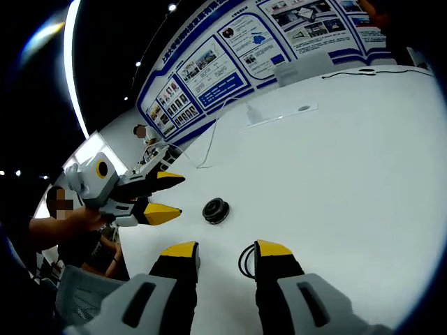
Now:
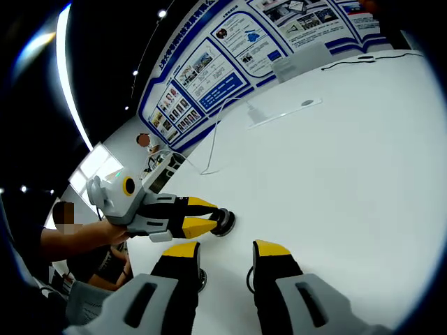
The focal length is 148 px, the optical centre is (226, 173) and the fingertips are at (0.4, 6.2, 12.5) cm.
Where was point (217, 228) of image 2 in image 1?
[211, 216]
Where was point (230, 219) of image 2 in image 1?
[224, 208]
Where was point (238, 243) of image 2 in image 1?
[231, 231]
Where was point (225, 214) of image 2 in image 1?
[220, 203]
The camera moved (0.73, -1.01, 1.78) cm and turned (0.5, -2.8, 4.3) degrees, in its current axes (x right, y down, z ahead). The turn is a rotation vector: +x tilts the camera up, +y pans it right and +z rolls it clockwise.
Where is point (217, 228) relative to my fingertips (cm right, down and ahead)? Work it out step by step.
Match in image 1: (211, 216)
Lens distortion: too large to triangulate
Estimated depth ~ 19.7 cm
Right of the camera ~ -1.2 cm
Down from the camera ~ 7.7 cm
Offset = (right, down, depth) - fingertips = (-1.2, 7.7, 19.7) - (0.4, 6.2, 12.5) = (-1.6, 1.5, 7.2) cm
Would closing now pinch that exact spot? no
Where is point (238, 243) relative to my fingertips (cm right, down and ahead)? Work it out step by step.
Match in image 1: (231, 231)
Lens distortion: too large to triangulate
Estimated depth ~ 17.3 cm
Right of the camera ~ 1.5 cm
Down from the camera ~ 9.0 cm
Offset = (right, down, depth) - fingertips = (1.5, 9.0, 17.3) - (0.4, 6.2, 12.5) = (1.1, 2.8, 4.8) cm
Would closing now pinch that exact spot? no
